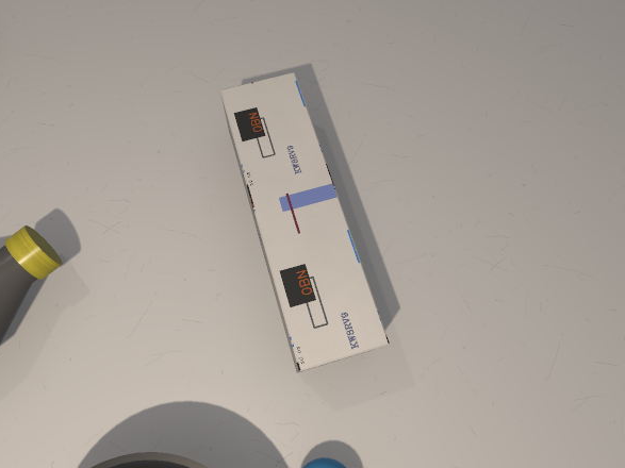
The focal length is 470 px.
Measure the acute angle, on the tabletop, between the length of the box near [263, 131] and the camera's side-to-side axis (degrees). 73 deg
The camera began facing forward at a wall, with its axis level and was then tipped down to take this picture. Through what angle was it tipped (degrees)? 73 deg
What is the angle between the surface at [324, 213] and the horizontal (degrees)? 0 deg
